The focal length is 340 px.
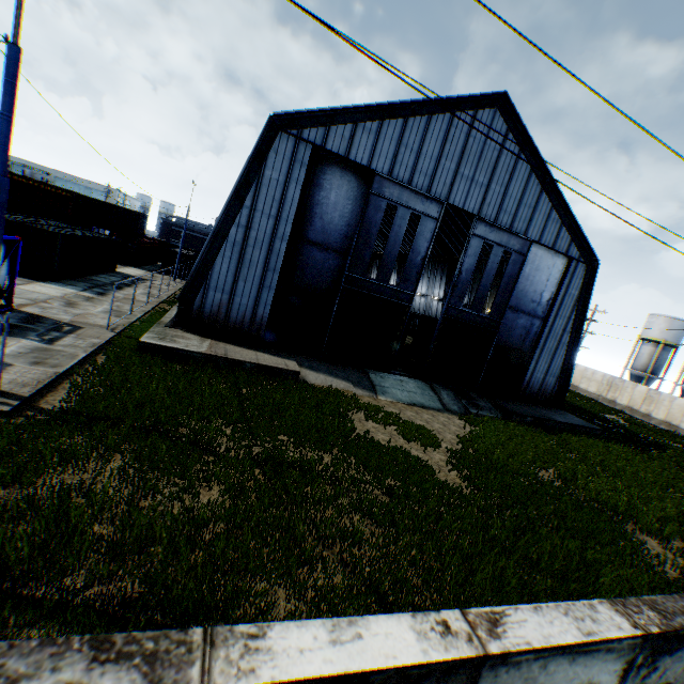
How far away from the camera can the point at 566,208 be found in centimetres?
2209

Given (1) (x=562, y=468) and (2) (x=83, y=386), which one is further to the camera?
(1) (x=562, y=468)

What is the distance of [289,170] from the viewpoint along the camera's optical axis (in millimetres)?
16969

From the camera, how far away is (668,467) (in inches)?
802

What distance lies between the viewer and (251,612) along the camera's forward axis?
5285mm

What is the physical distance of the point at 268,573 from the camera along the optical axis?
5.77 m

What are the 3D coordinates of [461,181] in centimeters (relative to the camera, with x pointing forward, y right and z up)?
(1975, 688, 929)

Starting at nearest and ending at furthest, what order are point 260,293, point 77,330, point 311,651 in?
point 311,651
point 77,330
point 260,293

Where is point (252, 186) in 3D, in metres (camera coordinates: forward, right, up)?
(16.67, -4.35, 7.58)

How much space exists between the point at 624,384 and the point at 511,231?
3175 cm

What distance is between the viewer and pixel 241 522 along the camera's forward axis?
22.2ft

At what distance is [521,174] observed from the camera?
20766 millimetres

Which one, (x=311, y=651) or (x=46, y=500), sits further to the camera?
(x=46, y=500)

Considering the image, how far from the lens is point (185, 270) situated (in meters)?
39.8

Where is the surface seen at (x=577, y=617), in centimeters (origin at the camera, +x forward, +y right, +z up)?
(195, 134, -157)

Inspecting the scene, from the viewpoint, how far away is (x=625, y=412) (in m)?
39.4

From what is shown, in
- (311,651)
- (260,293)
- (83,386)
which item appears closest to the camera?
(311,651)

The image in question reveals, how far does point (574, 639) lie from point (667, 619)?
921 mm

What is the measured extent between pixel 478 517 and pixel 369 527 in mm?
3445

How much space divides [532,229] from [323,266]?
1395 cm

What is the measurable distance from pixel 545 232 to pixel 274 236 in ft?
57.6

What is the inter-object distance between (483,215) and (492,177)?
6.96ft

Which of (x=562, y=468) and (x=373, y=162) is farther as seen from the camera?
(x=373, y=162)
